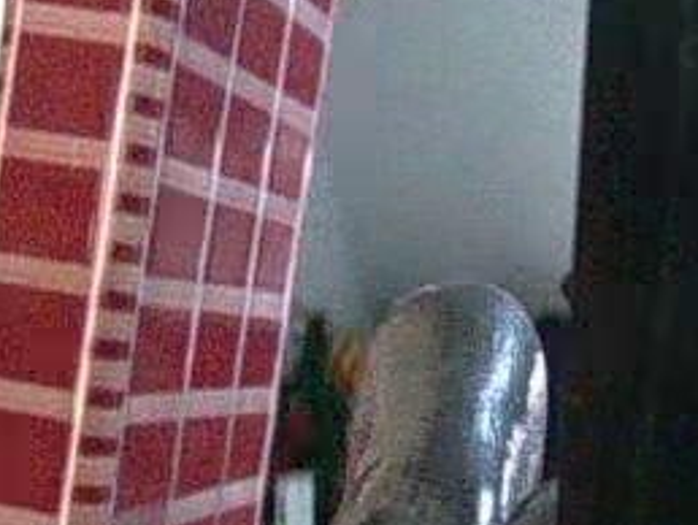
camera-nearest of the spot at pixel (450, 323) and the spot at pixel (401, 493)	The spot at pixel (401, 493)
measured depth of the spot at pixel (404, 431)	0.079 m
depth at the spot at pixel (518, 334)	0.099 m
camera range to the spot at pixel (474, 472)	0.072 m
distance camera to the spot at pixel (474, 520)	0.066 m
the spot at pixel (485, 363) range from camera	0.090 m
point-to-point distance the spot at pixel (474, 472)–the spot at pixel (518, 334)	0.029 m
